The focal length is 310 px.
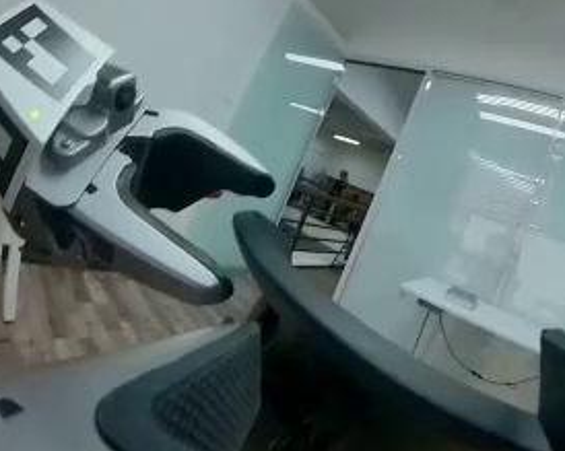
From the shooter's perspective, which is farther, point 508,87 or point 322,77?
point 322,77

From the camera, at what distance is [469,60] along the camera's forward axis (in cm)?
189.3

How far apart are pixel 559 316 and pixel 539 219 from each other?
2.129 ft

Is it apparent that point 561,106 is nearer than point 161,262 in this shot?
No

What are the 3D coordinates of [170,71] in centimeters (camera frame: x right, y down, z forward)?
(-78.9, -97.9, 196.3)

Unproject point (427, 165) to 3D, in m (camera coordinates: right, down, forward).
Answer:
(1.057, -0.436, 2.089)

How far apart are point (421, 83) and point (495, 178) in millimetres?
1038

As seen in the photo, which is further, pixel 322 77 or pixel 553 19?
pixel 322 77

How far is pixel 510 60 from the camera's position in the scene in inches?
65.71

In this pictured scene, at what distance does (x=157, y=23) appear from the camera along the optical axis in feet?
5.83

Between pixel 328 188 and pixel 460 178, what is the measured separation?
1.95 m

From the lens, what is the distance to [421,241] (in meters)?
2.08

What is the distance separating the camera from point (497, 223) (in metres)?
1.72

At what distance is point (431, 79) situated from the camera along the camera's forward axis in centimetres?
210.6

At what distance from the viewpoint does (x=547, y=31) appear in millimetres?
1460

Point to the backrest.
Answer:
(401, 425)

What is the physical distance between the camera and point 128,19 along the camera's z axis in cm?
167.6

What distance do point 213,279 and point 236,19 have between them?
7.981 ft
